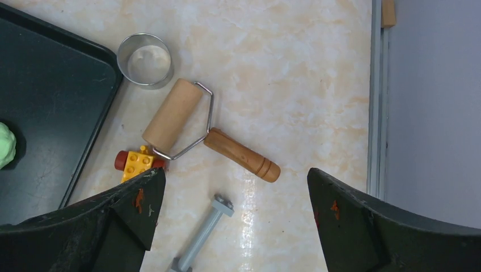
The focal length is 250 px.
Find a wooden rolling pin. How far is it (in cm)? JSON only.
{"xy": [218, 141], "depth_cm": 33.5}
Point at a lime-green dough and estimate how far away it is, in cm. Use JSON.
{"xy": [7, 137], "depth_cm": 31.0}
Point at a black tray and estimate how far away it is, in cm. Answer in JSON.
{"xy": [60, 76], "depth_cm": 33.6}
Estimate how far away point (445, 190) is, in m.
0.328
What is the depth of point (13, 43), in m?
0.330
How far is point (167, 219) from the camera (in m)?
0.349
